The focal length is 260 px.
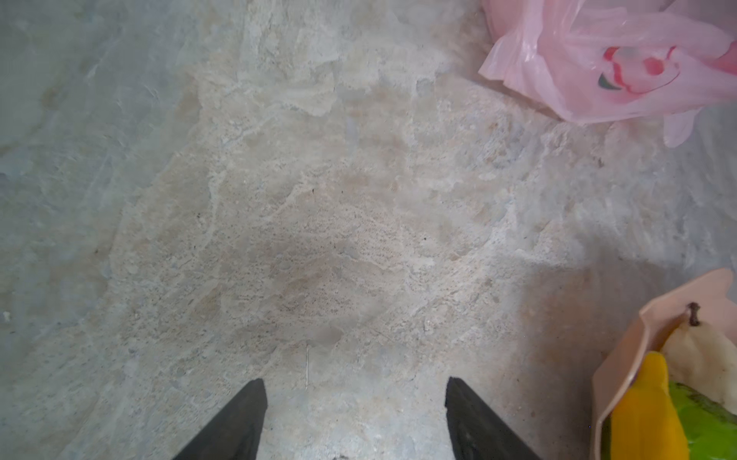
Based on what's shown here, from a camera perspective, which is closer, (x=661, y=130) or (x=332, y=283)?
(x=332, y=283)

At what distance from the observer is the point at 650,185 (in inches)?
10.36

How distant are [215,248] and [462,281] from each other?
0.566ft

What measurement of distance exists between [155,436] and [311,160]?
17.5 centimetres

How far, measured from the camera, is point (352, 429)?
15.7 cm

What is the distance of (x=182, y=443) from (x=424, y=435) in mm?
141

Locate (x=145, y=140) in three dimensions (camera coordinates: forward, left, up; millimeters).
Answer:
(163, 135, 60)

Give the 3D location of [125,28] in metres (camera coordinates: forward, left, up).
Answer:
(0.173, 0.156, 0.134)

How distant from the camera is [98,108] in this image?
0.161m

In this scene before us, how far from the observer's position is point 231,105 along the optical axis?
7.11 inches

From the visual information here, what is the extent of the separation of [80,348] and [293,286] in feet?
0.371

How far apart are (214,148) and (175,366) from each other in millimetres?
127

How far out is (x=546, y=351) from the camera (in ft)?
0.658

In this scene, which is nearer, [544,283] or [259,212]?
[259,212]

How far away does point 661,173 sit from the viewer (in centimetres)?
27.1

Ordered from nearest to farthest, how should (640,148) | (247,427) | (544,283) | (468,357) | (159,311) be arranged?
(247,427) < (159,311) < (468,357) < (544,283) < (640,148)

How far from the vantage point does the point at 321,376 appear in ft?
0.524

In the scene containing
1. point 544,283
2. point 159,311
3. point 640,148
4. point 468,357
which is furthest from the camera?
point 640,148

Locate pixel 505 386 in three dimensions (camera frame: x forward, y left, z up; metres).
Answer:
(0.187, -0.107, -0.098)

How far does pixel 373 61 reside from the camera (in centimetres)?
21.6

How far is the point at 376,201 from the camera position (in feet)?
0.629

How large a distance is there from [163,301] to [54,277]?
0.180ft

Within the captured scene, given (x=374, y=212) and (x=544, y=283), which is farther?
(x=544, y=283)
